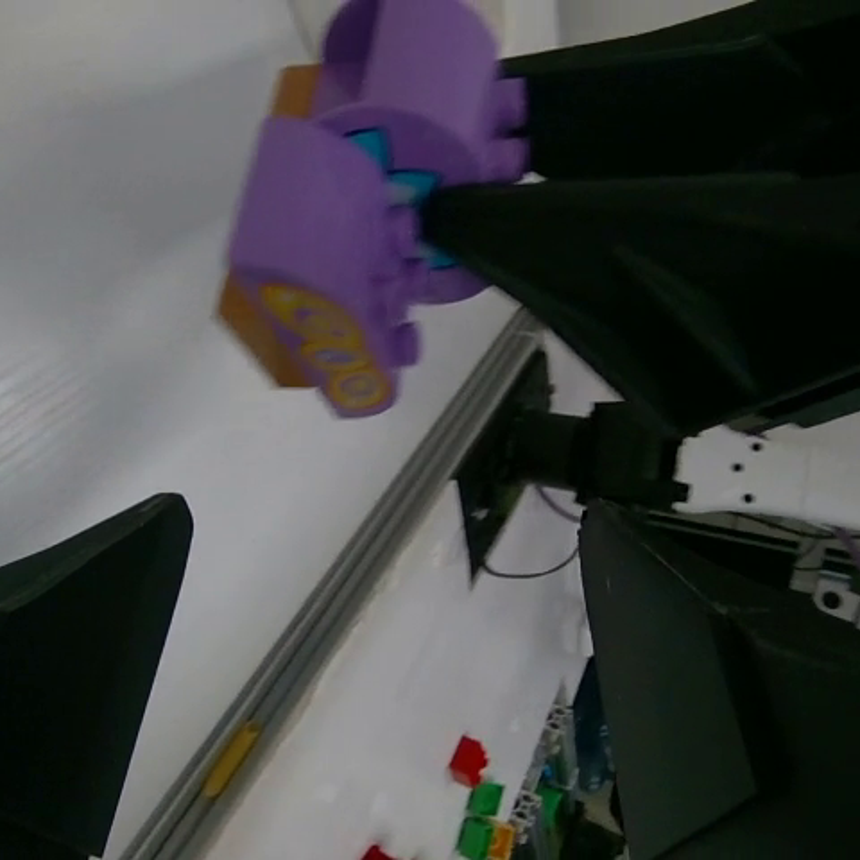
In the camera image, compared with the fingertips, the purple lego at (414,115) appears higher.
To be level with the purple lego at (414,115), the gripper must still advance 0.040 meters.
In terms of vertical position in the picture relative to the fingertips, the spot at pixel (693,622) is further down.
